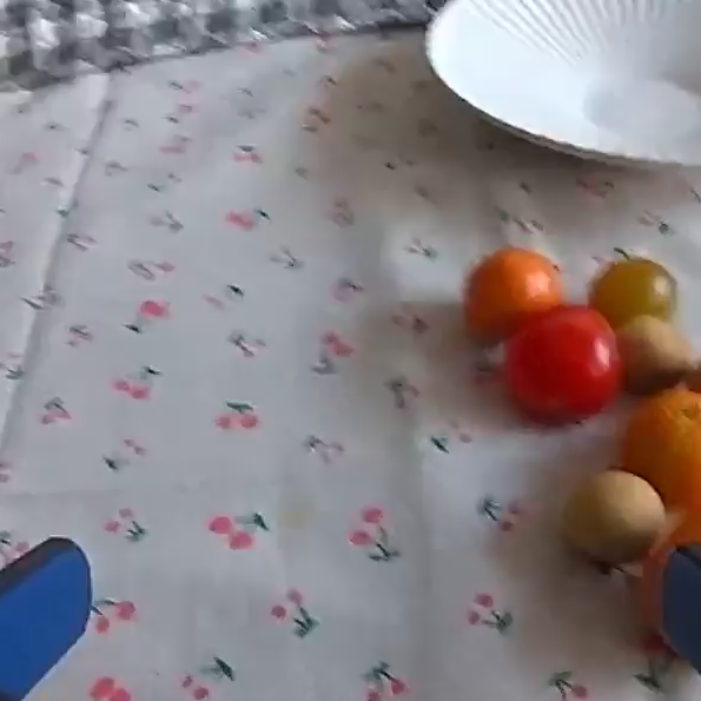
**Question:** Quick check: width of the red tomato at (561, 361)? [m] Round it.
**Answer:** Roughly 0.04 m.

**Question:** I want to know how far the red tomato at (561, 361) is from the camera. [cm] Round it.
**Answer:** The red tomato at (561, 361) sits about 27 cm away.

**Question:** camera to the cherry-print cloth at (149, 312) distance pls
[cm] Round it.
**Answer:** Roughly 34 cm.

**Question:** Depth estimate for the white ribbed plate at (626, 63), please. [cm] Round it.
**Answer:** It's about 44 cm away.

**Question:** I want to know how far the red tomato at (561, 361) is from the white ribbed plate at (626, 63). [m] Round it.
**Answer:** My estimate is 0.24 m.

